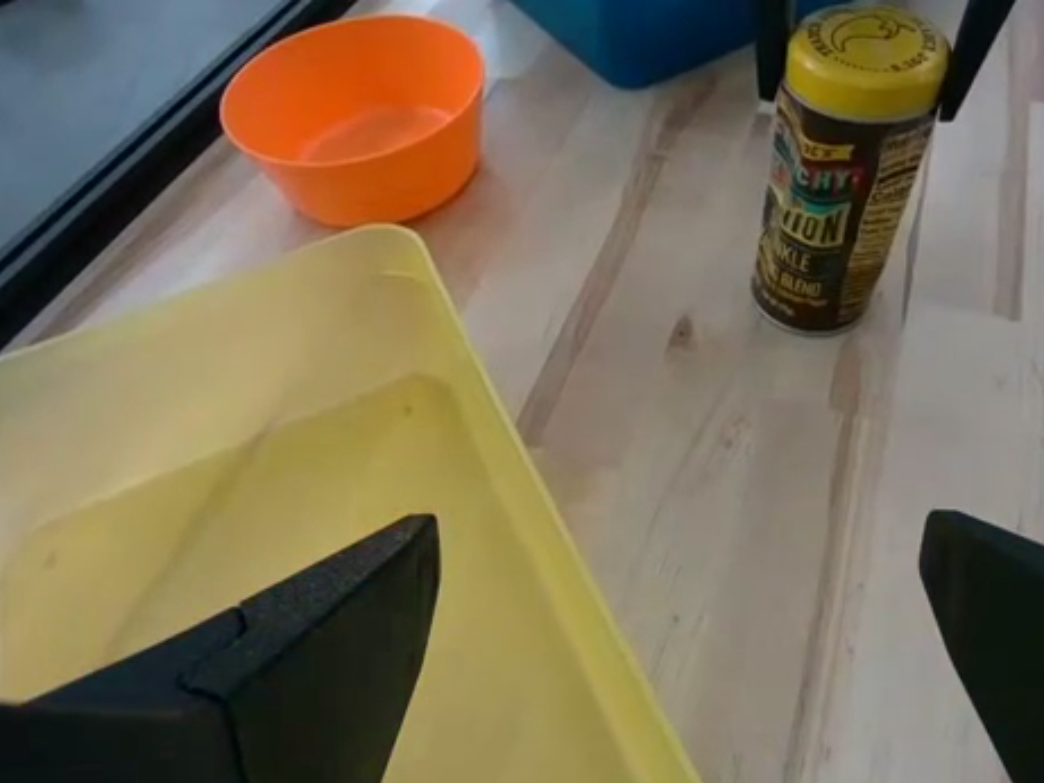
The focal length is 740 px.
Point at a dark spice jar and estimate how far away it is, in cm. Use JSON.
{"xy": [832, 216], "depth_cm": 24.2}
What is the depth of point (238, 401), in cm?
26.5
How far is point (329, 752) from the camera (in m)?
0.074
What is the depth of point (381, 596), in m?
0.085
